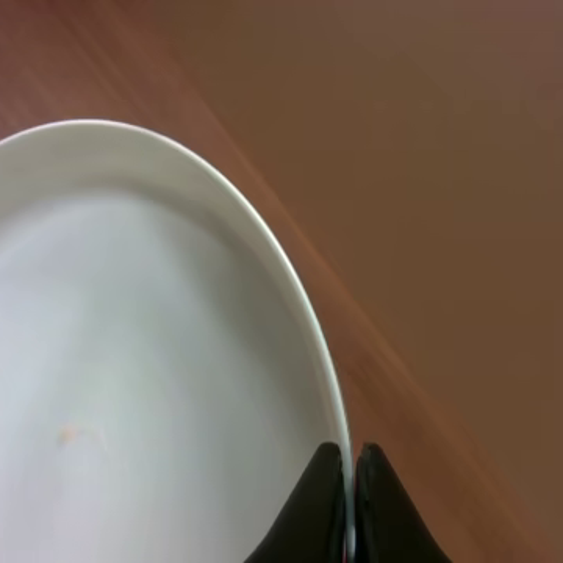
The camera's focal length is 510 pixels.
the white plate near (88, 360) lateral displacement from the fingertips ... Left by 7.4 cm.
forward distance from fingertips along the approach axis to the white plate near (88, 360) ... 4.8 cm.
